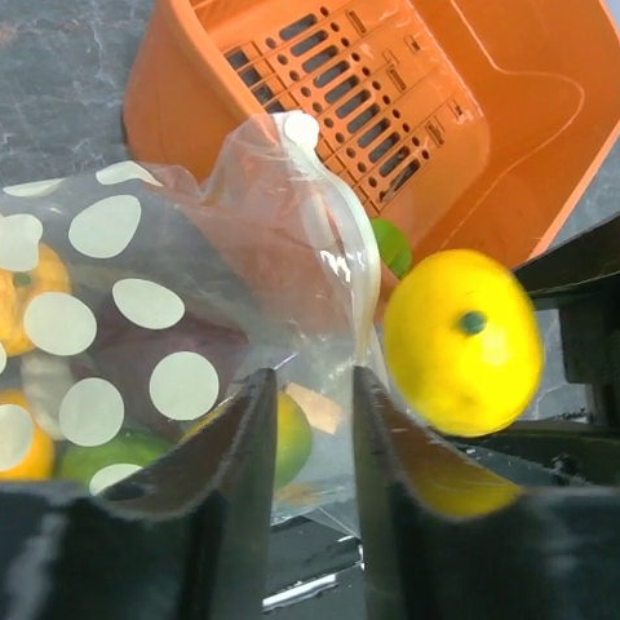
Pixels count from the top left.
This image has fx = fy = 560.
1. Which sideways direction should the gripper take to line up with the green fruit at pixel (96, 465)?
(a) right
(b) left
b
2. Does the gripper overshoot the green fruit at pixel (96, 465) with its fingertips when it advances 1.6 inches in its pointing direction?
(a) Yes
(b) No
a
